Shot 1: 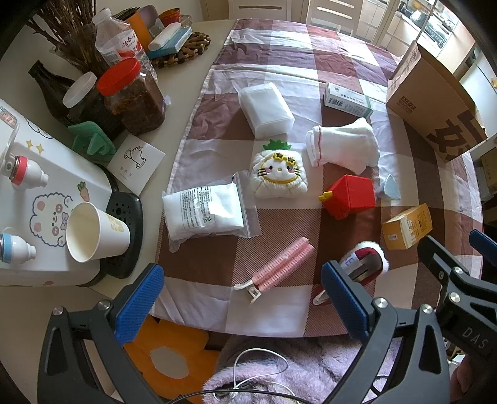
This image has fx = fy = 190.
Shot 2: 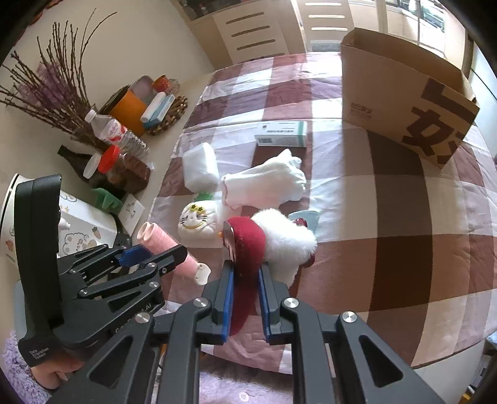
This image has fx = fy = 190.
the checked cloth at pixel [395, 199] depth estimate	23 cm
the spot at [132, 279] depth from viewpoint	12 cm
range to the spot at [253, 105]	40 cm
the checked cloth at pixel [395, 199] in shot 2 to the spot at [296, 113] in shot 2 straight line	25 cm
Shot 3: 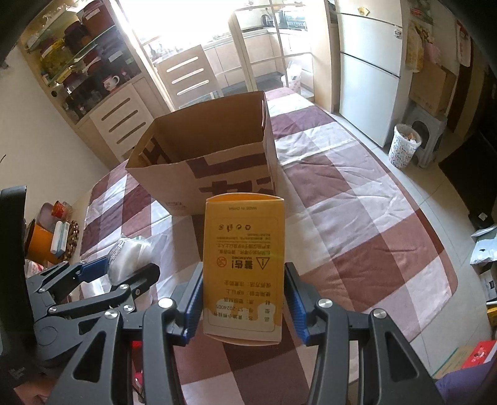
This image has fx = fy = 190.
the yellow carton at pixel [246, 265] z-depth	10 cm
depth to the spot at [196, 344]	26 cm
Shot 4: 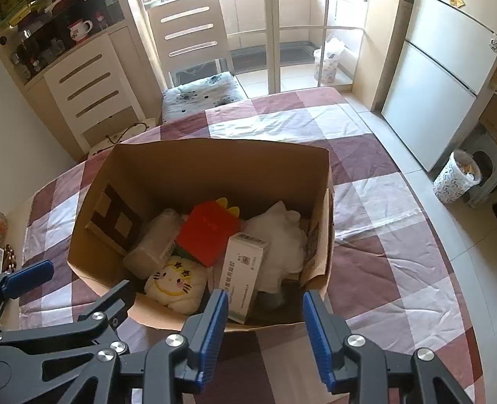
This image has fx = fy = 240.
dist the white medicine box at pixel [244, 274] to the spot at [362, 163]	30 cm
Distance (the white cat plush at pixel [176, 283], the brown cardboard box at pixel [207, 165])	13 cm
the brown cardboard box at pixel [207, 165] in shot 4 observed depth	25 cm
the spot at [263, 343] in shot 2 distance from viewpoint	23 cm
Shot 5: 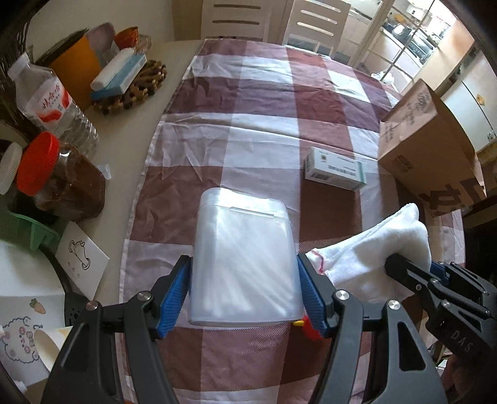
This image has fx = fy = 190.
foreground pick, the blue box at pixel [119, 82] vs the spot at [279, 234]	the spot at [279, 234]
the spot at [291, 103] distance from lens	30 cm
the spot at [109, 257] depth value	20 cm
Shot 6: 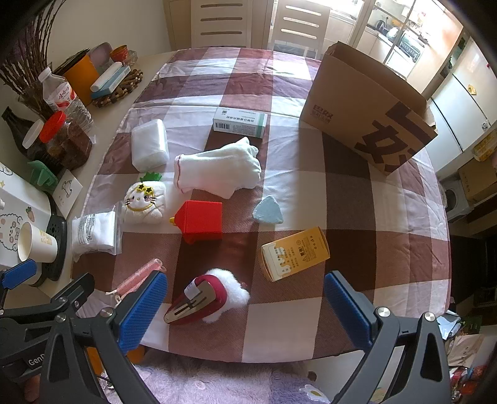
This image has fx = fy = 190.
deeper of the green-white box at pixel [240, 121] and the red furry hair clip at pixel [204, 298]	the green-white box
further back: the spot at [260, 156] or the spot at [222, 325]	the spot at [260, 156]
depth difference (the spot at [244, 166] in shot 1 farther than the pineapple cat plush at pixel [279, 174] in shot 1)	4 cm
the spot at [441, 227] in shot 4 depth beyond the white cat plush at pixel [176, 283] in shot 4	80 cm
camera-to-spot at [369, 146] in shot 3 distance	126 cm
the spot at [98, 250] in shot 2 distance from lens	15 cm
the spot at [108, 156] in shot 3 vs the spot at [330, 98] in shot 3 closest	the spot at [108, 156] in shot 3
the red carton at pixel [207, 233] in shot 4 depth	24 cm
